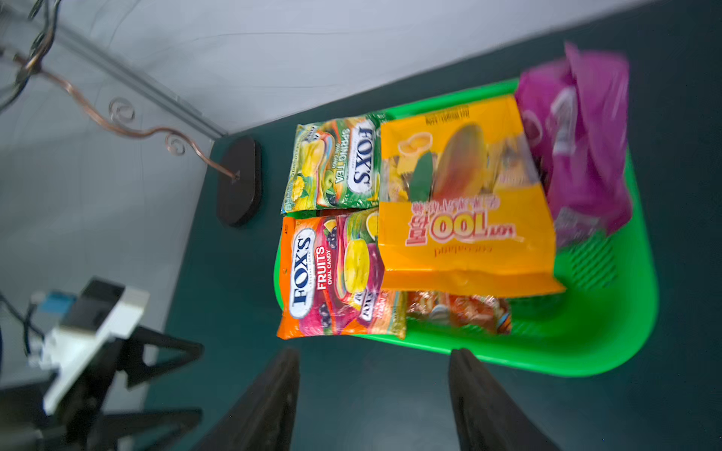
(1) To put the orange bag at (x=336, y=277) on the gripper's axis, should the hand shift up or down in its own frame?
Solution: Go down.
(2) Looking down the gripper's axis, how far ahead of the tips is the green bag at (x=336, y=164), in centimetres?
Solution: 24.3 centimetres from the fingertips.
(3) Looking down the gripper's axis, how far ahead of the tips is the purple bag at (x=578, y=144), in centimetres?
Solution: 12.9 centimetres from the fingertips.
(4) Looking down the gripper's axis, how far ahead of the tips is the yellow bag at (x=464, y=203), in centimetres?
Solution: 12.8 centimetres from the fingertips.
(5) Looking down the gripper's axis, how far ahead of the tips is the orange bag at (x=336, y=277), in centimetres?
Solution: 16.1 centimetres from the fingertips.
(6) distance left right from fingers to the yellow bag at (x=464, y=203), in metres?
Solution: Just about 0.078 metres to the right.
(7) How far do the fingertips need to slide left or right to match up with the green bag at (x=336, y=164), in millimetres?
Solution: 39 millimetres to the left, more or less.
